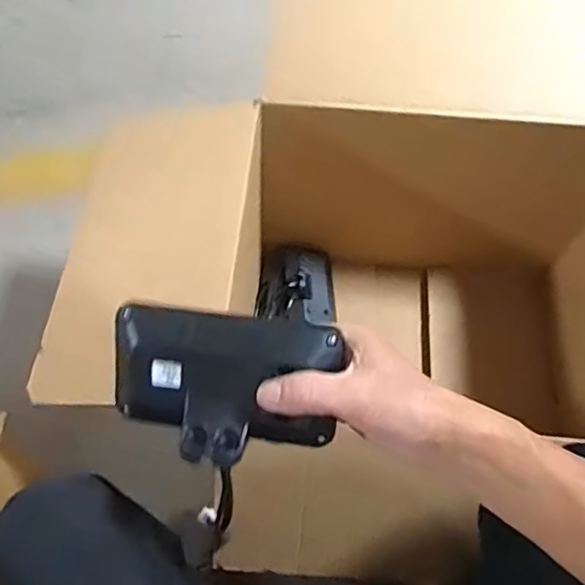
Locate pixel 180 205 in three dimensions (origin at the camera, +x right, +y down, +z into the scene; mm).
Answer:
(-133, -104, 727)

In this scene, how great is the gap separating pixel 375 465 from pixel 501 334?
0.549m

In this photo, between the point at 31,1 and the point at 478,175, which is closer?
the point at 478,175

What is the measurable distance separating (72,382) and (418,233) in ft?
2.381

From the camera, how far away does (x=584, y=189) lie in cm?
102.2

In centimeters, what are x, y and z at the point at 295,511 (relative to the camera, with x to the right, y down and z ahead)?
(0.3, 24.2, 67.8)

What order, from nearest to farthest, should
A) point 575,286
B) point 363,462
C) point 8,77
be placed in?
1. point 363,462
2. point 575,286
3. point 8,77

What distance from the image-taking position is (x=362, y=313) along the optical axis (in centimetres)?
109.6

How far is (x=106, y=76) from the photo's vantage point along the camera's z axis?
1.467 meters

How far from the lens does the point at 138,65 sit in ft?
4.853

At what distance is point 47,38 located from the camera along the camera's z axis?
1.457 meters

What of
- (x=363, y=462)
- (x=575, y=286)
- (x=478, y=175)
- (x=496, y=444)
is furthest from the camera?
(x=478, y=175)

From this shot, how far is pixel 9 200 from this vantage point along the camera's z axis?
3.337ft

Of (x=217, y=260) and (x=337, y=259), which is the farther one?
(x=337, y=259)

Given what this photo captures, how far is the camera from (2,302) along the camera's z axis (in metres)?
1.047

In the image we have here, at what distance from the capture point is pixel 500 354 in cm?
110.7

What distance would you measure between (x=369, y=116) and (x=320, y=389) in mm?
848

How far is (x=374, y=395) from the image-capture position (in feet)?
1.276

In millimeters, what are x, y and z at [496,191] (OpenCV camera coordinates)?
(365, -181, 1104)

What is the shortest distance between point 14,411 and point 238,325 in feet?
2.630

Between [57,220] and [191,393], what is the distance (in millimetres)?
759

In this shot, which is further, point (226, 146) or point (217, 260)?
point (226, 146)

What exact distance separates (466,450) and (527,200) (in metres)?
0.786
